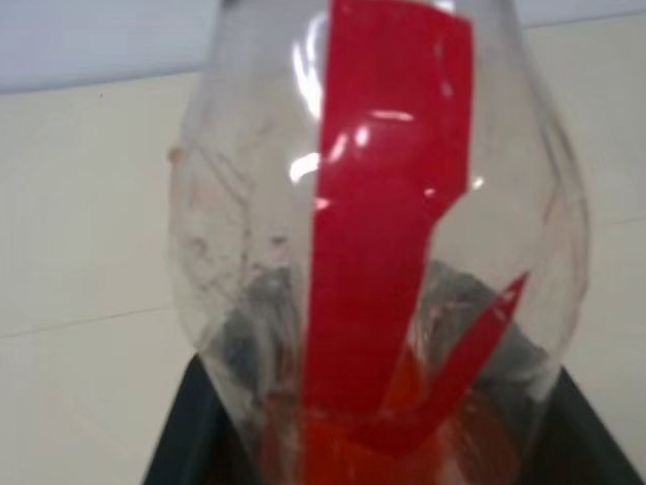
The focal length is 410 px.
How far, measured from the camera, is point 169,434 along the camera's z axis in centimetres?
6.6

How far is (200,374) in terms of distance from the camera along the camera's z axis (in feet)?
0.220

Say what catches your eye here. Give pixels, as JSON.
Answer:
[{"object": "bottle", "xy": [376, 252]}]

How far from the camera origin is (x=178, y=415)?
6.9 cm

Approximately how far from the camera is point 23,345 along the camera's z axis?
0.223 m
